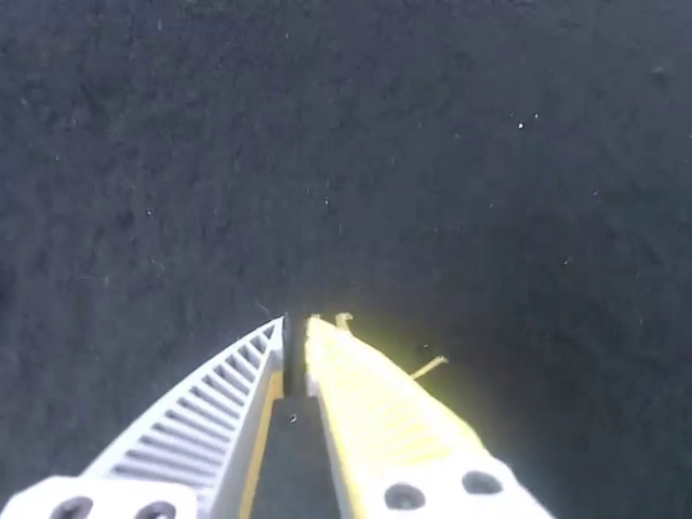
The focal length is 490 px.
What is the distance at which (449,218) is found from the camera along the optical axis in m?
0.20

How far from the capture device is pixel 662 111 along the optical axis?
23.5cm

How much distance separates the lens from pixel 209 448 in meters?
0.09

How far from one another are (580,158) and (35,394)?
236mm

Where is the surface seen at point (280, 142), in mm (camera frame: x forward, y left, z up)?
(213, 23, 48)

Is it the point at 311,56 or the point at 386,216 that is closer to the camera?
the point at 386,216

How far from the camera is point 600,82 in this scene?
240 mm

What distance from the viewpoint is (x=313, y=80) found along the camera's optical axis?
0.23 metres

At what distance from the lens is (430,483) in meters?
0.07

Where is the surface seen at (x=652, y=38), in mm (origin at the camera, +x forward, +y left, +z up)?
(254, -165, 111)

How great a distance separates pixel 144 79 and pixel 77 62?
0.101ft

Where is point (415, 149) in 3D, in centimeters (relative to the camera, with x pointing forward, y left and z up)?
(21.8, -3.6, 4.6)

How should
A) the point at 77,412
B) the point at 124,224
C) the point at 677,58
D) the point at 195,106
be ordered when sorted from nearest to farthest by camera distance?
the point at 77,412 → the point at 124,224 → the point at 195,106 → the point at 677,58

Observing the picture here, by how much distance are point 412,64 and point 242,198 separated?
0.351 feet

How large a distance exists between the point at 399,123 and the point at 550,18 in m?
0.11

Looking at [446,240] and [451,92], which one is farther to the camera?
[451,92]

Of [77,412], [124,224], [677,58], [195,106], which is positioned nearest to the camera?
[77,412]

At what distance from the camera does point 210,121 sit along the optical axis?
0.701 feet

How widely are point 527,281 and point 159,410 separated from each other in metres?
0.15

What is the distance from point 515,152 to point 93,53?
19.4cm

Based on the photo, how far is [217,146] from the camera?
0.21m

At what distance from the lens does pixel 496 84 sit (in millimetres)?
235
